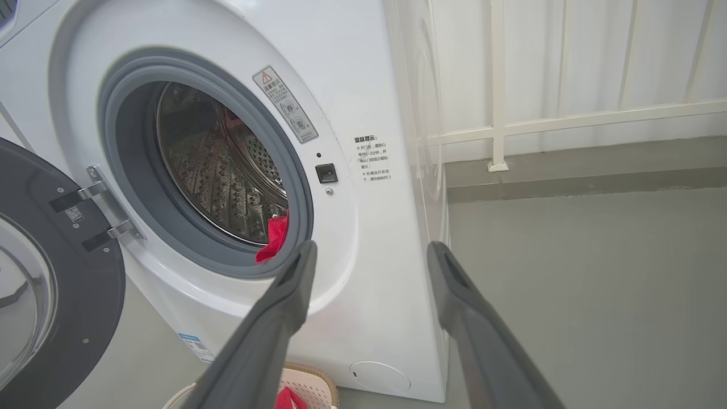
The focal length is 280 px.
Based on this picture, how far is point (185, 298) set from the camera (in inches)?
19.04

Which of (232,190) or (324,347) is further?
(232,190)

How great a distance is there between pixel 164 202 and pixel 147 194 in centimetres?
2.7

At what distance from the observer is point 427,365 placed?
1.279 feet

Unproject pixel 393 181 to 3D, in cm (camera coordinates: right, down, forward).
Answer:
(2.8, -2.1, 26.4)

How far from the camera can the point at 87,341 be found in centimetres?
39.3

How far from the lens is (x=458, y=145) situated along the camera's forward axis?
980 millimetres

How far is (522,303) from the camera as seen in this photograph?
58.7cm

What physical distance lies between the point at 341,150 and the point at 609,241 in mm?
773

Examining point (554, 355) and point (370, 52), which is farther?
point (554, 355)

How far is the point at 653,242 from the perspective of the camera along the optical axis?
0.640 metres

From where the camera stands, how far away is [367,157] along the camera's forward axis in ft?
0.849

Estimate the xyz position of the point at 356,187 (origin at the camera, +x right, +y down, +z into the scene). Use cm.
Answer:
(-0.8, -1.6, 27.8)

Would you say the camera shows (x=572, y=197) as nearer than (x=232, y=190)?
No

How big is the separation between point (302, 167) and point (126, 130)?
0.269 m

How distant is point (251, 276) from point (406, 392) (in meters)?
0.311

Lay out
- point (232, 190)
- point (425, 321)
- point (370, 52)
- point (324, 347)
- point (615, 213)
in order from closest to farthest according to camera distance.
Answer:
point (370, 52), point (425, 321), point (324, 347), point (232, 190), point (615, 213)

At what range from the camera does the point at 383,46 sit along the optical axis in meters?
0.211

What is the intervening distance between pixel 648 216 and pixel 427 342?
782mm

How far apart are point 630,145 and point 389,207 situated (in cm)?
108.9

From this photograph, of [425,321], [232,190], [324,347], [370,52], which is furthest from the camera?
[232,190]

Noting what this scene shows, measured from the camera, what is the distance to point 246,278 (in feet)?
1.435

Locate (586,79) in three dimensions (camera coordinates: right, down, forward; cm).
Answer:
(66.5, -37.5, 80.2)
